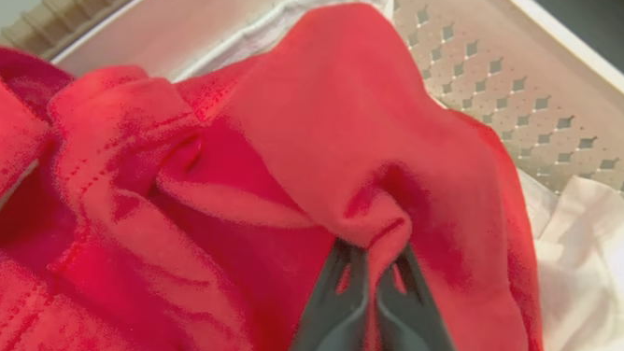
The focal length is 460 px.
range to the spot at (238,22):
21.0 cm
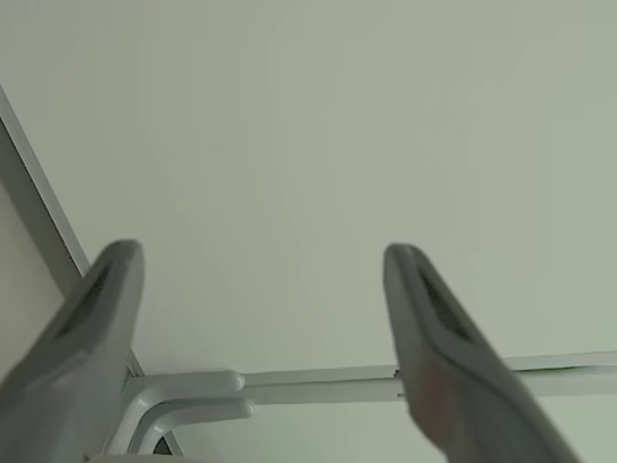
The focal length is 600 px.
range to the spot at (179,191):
74.7 cm
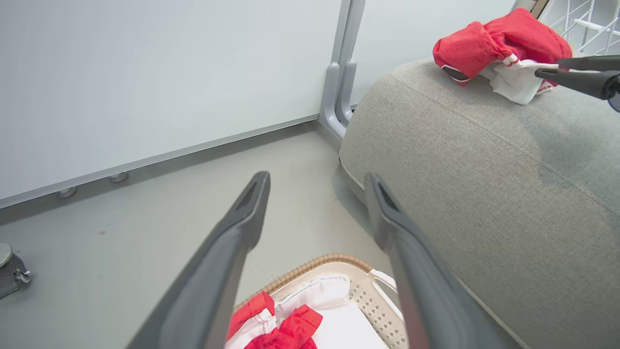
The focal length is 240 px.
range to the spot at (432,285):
6.3 cm
